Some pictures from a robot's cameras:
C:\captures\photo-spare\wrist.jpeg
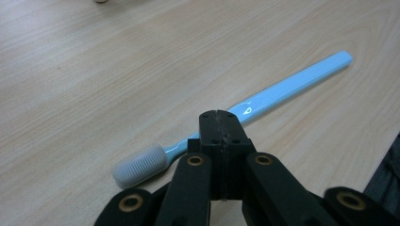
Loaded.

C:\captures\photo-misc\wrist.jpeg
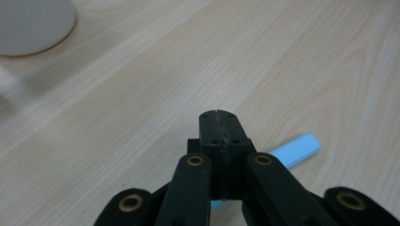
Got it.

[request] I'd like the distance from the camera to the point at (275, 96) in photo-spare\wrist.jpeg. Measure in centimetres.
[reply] Looks like 13.7cm.
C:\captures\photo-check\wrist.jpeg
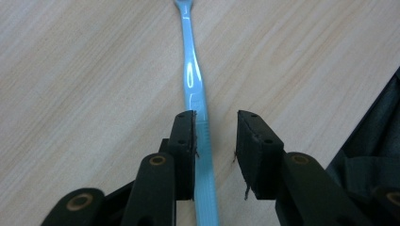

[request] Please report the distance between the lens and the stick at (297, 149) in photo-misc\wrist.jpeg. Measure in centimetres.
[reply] 11.8cm.
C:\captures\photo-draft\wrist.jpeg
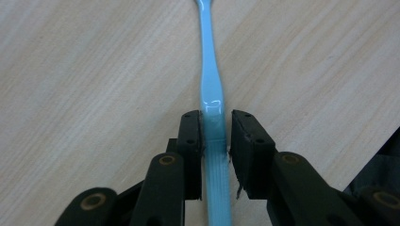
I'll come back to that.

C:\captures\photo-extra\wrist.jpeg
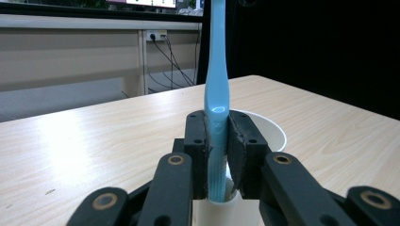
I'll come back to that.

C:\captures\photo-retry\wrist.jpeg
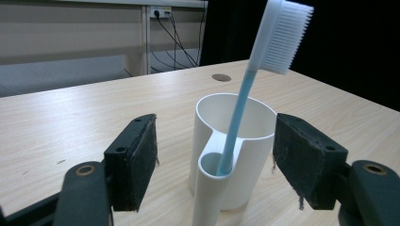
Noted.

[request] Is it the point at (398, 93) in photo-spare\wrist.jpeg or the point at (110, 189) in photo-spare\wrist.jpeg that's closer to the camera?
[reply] The point at (110, 189) in photo-spare\wrist.jpeg is closer.
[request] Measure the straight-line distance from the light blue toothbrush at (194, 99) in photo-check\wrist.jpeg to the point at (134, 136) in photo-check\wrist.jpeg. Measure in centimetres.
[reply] About 4.2cm, straight-line.
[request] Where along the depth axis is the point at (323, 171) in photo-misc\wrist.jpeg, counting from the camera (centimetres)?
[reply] Maybe 11.7cm.
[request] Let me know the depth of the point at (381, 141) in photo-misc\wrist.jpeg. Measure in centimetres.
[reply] Somewhere near 12.8cm.
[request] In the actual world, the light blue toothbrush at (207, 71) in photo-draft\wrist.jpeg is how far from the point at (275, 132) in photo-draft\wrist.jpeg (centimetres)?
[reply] They're about 5.1cm apart.
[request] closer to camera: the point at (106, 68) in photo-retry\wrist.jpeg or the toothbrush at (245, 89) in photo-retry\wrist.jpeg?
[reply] Pretty sure it's the toothbrush at (245, 89) in photo-retry\wrist.jpeg.
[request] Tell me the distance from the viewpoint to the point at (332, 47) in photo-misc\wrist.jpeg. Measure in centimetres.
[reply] It's about 16.4cm away.
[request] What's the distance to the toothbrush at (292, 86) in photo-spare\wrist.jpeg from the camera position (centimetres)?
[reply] I'd estimate 14.0cm.
